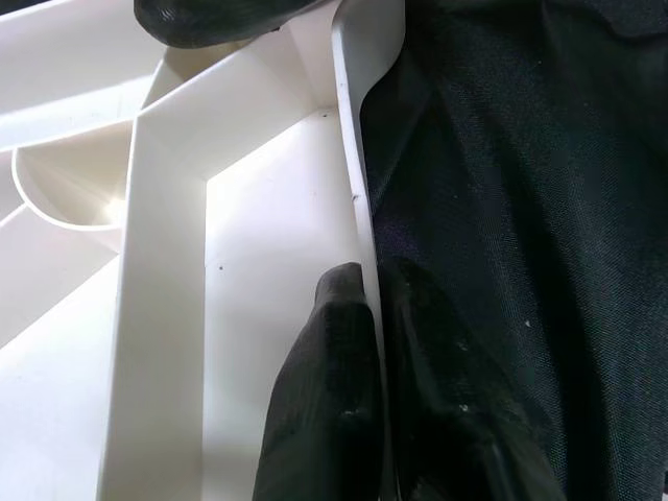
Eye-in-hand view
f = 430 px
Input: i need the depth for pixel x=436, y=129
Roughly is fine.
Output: Approx. 0.12 m
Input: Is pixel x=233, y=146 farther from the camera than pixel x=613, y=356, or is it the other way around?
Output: Pixel x=233, y=146
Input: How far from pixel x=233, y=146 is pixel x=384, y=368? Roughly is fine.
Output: Approx. 0.10 m
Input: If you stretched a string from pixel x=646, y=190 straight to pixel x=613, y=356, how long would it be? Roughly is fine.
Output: Approx. 0.04 m
